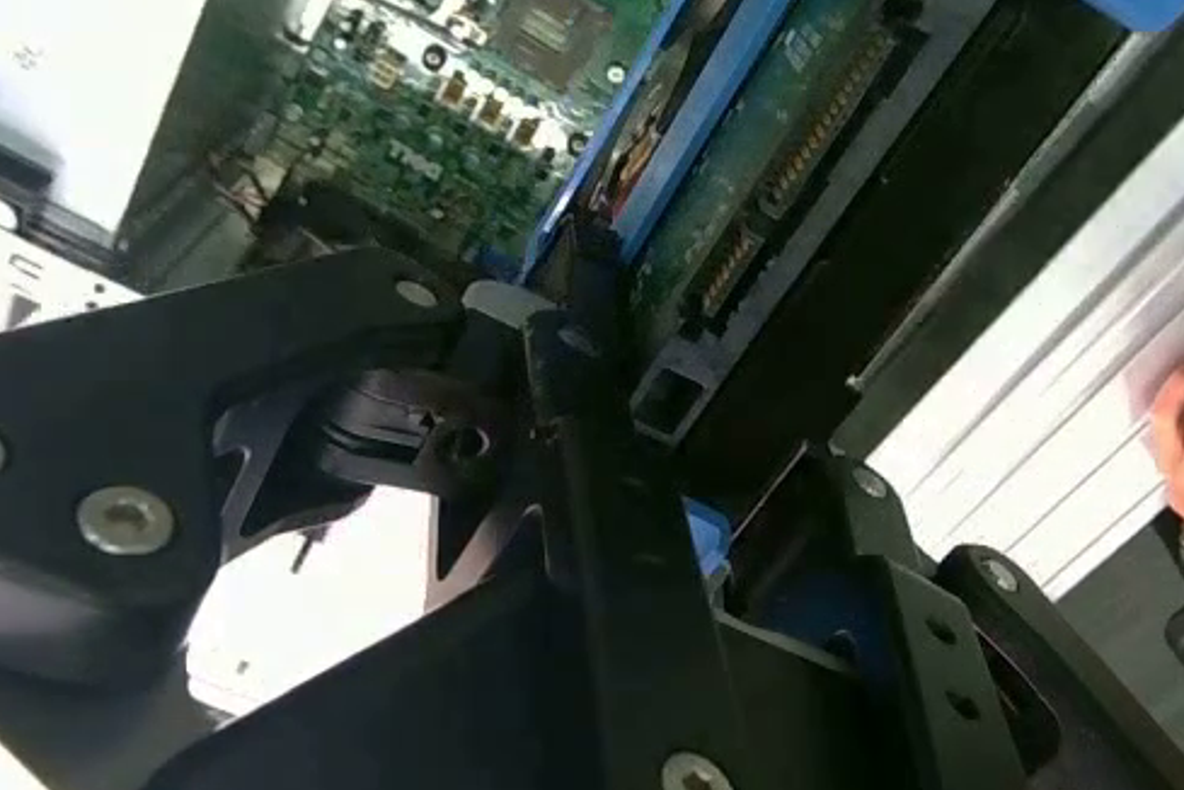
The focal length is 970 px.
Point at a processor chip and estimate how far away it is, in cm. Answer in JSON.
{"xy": [550, 27], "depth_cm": 41.6}
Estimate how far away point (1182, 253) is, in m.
0.48
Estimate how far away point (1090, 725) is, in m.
0.10
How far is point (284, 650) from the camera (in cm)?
64.3
